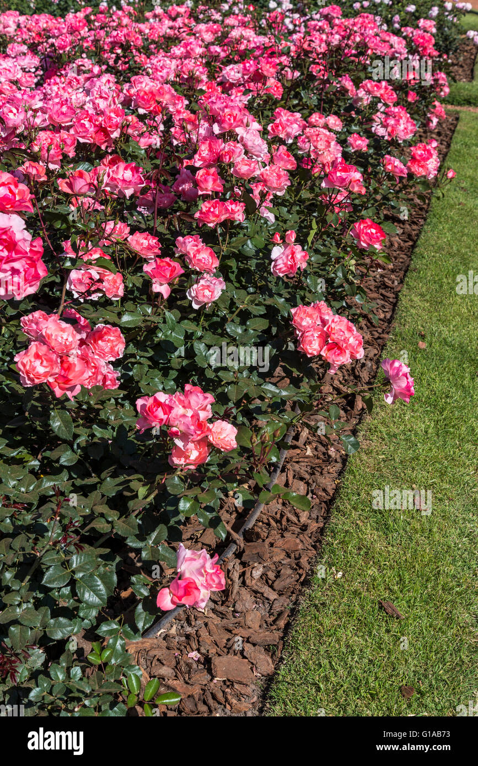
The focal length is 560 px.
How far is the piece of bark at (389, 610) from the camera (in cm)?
246.3
